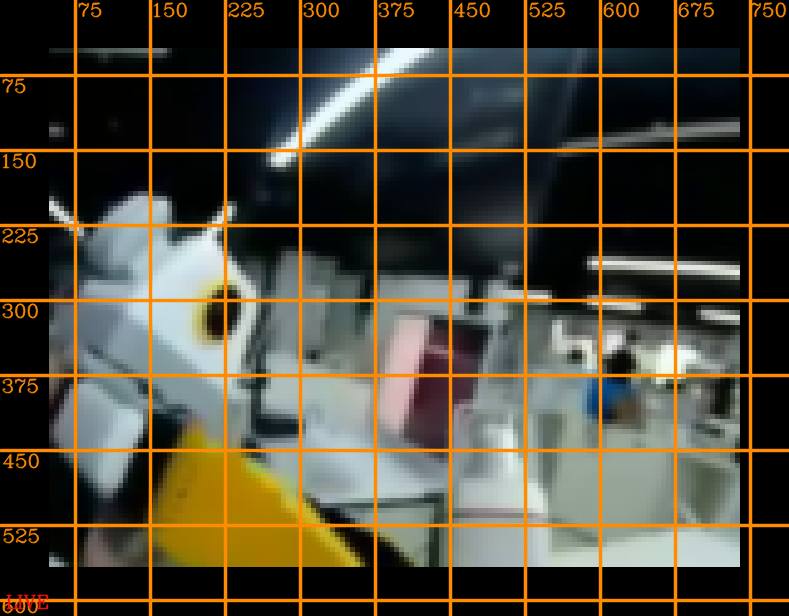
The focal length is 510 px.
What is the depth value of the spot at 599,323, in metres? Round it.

5.4 metres.

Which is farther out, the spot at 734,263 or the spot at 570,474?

The spot at 734,263.

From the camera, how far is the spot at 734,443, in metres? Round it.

2.2 metres.

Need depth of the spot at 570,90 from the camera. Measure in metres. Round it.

0.6 metres.

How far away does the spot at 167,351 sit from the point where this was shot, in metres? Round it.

0.2 metres.

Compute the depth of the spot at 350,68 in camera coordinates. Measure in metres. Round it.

3.1 metres.

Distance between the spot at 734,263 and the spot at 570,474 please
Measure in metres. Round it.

3.3 metres.

